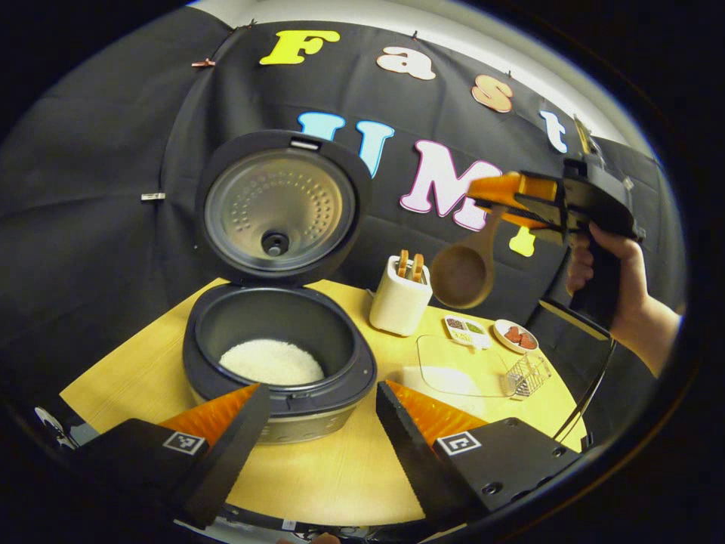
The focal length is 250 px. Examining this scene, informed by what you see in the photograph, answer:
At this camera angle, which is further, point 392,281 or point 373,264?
point 373,264

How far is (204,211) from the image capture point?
0.245 metres

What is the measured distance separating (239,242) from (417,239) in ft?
2.145

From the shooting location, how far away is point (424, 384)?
1.312ft

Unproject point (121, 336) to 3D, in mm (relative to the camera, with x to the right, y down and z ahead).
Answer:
(-884, 279, 527)

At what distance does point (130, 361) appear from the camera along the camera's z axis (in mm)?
235

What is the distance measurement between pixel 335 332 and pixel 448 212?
0.682 metres

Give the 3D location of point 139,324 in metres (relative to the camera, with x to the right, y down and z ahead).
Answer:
(-0.872, 0.239, 0.627)

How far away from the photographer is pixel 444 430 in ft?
0.266

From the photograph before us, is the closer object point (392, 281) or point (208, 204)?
point (208, 204)

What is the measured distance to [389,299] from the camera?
57.6cm

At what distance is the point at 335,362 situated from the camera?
1.063 ft

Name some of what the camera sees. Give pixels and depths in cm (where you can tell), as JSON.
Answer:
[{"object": "wooden spoon", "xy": [464, 272]}, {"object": "rice cooker", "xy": [279, 378], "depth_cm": 30.6}, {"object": "white toaster", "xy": [399, 301], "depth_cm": 56.9}, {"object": "little wire basket", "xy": [529, 375]}, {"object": "clear tray", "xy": [460, 366]}, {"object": "small divided dish", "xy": [465, 330], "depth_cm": 70.2}]

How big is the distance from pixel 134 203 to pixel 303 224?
2.326 feet

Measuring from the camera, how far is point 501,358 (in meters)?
0.617

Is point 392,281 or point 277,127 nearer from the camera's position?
point 392,281

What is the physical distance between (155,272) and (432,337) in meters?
1.020

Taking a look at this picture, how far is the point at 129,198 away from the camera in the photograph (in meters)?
0.470
